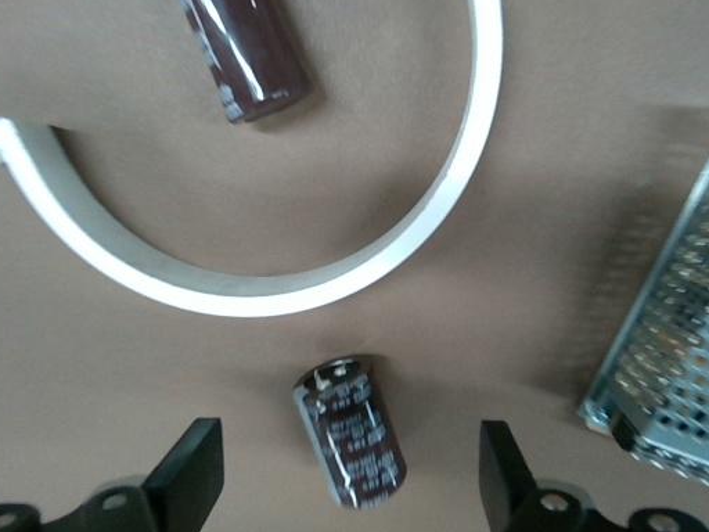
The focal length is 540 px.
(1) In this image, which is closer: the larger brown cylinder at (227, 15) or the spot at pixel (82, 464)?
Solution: larger brown cylinder at (227, 15)
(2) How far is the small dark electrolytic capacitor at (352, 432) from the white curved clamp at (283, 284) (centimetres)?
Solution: 5.7
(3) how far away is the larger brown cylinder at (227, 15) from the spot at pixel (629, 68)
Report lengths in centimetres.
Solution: 12.9
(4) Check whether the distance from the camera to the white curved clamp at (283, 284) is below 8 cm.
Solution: No
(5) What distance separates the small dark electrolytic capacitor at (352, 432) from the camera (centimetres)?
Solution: 18.9
